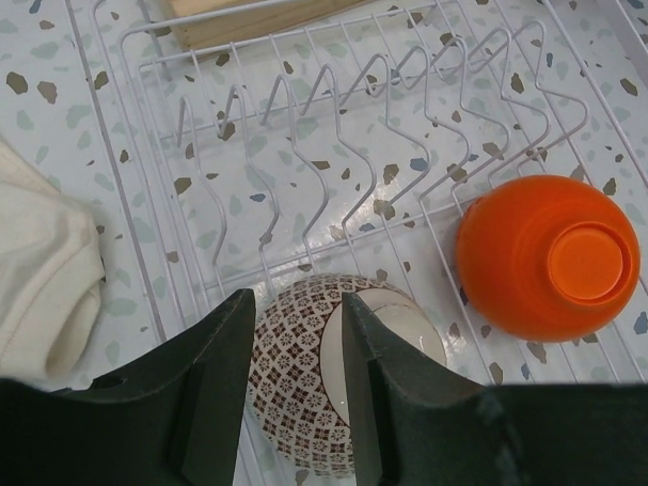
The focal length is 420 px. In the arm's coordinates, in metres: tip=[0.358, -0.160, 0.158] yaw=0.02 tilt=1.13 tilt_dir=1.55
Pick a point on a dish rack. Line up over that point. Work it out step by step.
Dish rack: at (331, 144)
Going straight down, the gripper lands at: (290, 317)
Gap right in the image ≈ 0.032 m
Gap up in the image ≈ 0.141 m
Image right, in the arm's axes = (cos(yaw), sin(yaw)) = (cos(0.02), sin(0.02)) = (1.000, 0.020)
Image up, in the arm's axes = (-sin(yaw), cos(yaw)) = (-0.020, 1.000)
Move = gap right × image right + gap up × image up = 0.032 × (1.000, 0.020) + 0.141 × (-0.020, 1.000) = (0.029, 0.142) m
Goal = tip + move = (0.358, -0.160) + (0.029, 0.142) = (0.387, -0.018) m
Distance to move = √(0.029² + 0.142²) = 0.145 m
Already lined up (within 0.02 m)? 0.145 ≥ 0.02, so no
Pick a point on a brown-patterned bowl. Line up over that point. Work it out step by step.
Brown-patterned bowl: at (298, 395)
Going straight down, the gripper lands at: (290, 317)
Gap right in the image ≈ 0.003 m
Gap up in the image ≈ -0.037 m
Image right, in the arm's axes = (cos(yaw), sin(yaw)) = (cos(0.02), sin(0.02)) = (1.000, 0.020)
Image up, in the arm's axes = (-sin(yaw), cos(yaw)) = (-0.020, 1.000)
Move = gap right × image right + gap up × image up = 0.003 × (1.000, 0.020) + (-0.037) × (-0.020, 1.000) = (0.004, -0.037) m
Goal = tip + move = (0.358, -0.160) + (0.004, -0.037) = (0.362, -0.197) m
Distance to move = √(0.004² + (-0.037)²) = 0.037 m
Already lined up (within 0.02 m)? 0.037 ≥ 0.02, so no
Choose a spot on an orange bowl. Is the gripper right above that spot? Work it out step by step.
Orange bowl: at (547, 250)
Going straight down, the gripper lands at: (290, 317)
Gap right in the image ≈ 0.142 m
Gap up in the image ≈ 0.037 m
Image right, in the arm's axes = (cos(yaw), sin(yaw)) = (cos(0.02), sin(0.02)) = (1.000, 0.020)
Image up, in the arm's axes = (-sin(yaw), cos(yaw)) = (-0.020, 1.000)
Move = gap right × image right + gap up × image up = 0.142 × (1.000, 0.020) + 0.037 × (-0.020, 1.000) = (0.141, 0.040) m
Goal = tip + move = (0.358, -0.160) + (0.141, 0.040) = (0.499, -0.120) m
Distance to move = √(0.141² + 0.040²) = 0.147 m
Lined up (within 0.02 m)? 0.147 ≥ 0.02, so no
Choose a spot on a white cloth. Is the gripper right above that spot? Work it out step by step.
White cloth: at (37, 266)
Going straight down, the gripper lands at: (290, 317)
Gap right in the image ≈ -0.151 m
Gap up in the image ≈ 0.032 m
Image right, in the arm's axes = (cos(yaw), sin(yaw)) = (cos(0.02), sin(0.02)) = (1.000, 0.020)
Image up, in the arm's axes = (-sin(yaw), cos(yaw)) = (-0.020, 1.000)
Move = gap right × image right + gap up × image up = -0.151 × (1.000, 0.020) + 0.032 × (-0.020, 1.000) = (-0.152, 0.029) m
Goal = tip + move = (0.358, -0.160) + (-0.152, 0.029) = (0.206, -0.131) m
Distance to move = √((-0.152)² + 0.029²) = 0.155 m
Lined up (within 0.02 m)? 0.155 ≥ 0.02, so no
